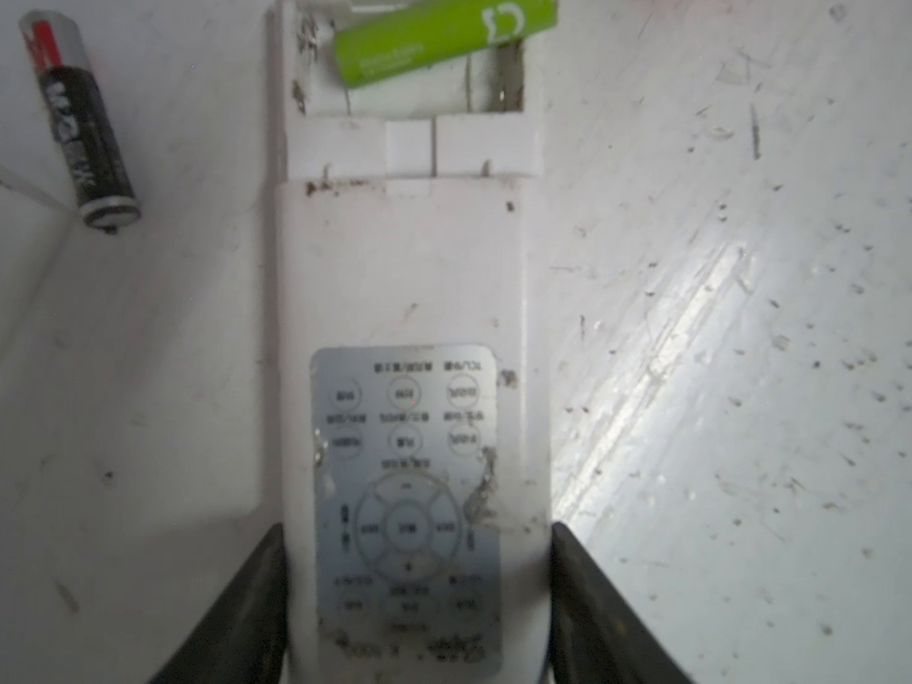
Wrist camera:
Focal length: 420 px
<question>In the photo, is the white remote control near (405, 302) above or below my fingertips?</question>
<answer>above</answer>
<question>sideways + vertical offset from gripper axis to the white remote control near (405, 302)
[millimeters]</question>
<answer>left: 1 mm; up: 52 mm</answer>
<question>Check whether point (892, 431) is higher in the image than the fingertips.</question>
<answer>yep</answer>
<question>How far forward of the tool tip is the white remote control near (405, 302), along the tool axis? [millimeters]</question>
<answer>~10 mm</answer>
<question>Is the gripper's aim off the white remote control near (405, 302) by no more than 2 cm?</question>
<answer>nope</answer>
